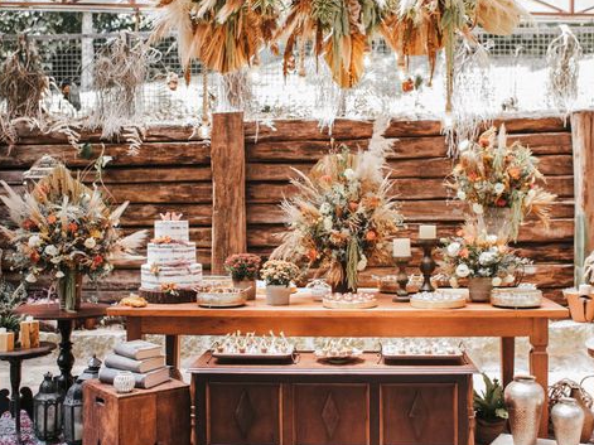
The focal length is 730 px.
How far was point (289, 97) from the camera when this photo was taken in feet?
28.1

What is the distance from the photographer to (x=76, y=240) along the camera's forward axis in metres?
5.52

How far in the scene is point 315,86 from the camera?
8269 millimetres

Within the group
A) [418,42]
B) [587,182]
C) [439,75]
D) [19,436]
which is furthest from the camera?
[439,75]

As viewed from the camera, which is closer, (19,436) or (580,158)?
(19,436)

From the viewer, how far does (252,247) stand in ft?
27.6

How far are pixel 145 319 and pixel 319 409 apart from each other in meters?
1.41

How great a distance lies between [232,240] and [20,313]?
3032 mm

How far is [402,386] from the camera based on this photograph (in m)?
4.57

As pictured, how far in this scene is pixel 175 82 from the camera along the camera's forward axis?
27.9 ft

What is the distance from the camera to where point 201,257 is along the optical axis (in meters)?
8.45

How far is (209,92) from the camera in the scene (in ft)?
27.9

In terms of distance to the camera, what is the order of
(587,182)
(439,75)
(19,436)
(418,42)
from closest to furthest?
(418,42), (19,436), (587,182), (439,75)

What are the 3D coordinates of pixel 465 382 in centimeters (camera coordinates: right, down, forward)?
(105, 100, 453)

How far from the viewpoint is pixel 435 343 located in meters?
4.93

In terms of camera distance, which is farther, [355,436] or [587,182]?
[587,182]

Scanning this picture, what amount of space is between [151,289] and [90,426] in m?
1.01

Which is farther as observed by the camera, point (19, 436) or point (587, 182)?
point (587, 182)

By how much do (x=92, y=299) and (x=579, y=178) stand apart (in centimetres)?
561

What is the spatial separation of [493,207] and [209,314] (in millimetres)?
2210

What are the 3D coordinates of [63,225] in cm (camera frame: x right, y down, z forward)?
(-173, 2, 550)

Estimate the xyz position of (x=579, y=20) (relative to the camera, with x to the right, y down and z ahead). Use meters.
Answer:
(3.37, -2.41, 8.46)

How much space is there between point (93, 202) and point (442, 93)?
4.90 m
